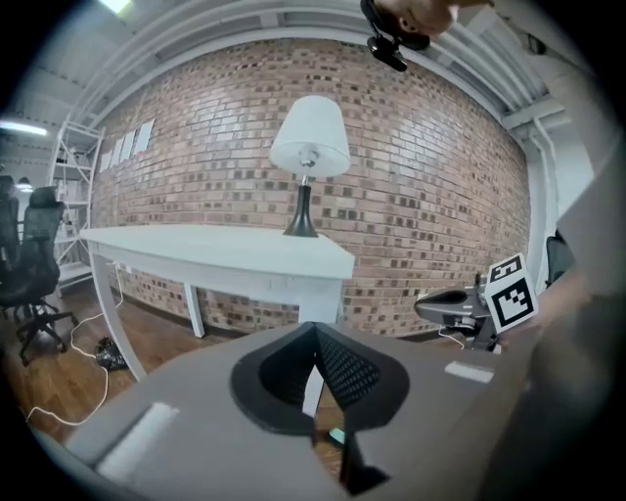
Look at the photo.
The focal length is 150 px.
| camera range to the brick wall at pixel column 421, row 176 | 725 mm |
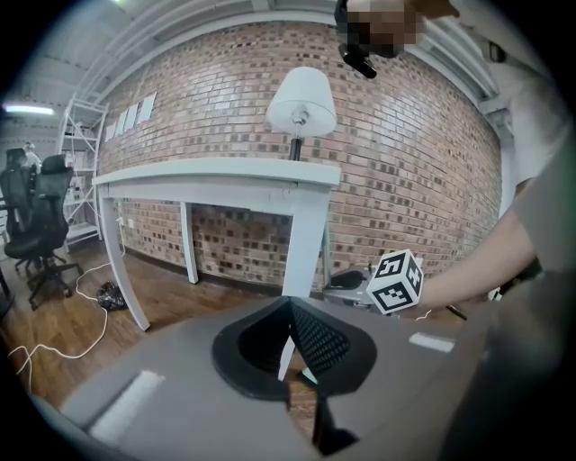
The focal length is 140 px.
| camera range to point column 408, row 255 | 175 mm |
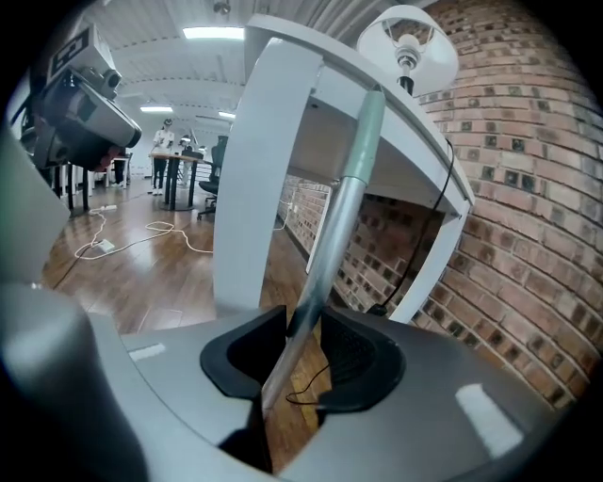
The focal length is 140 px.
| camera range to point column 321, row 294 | 94 mm |
